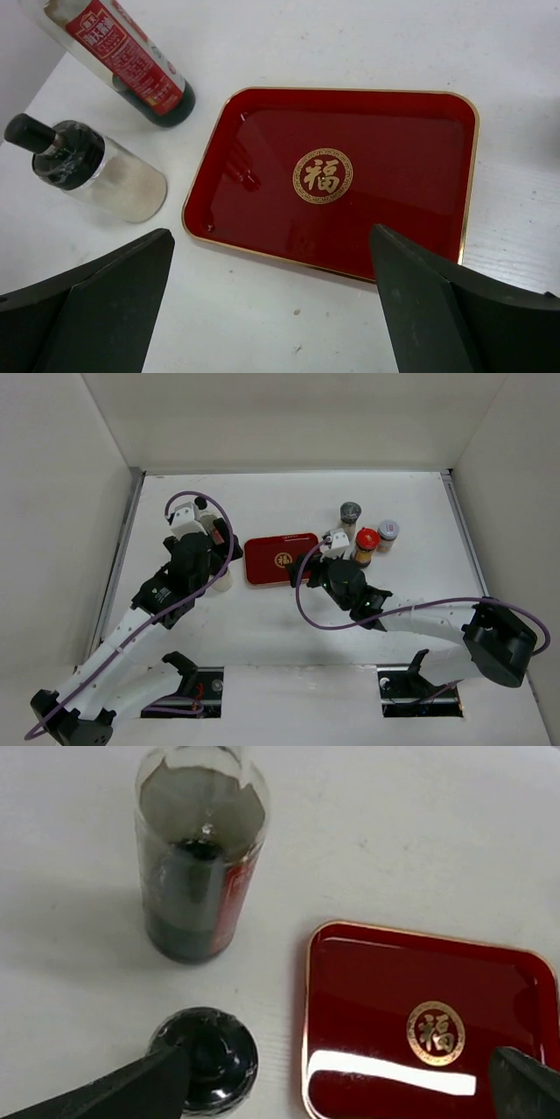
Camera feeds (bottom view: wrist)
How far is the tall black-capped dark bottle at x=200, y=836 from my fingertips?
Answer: 14 cm
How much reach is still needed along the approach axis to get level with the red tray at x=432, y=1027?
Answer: 18 cm
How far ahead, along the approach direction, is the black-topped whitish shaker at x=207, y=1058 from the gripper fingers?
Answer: 6 cm
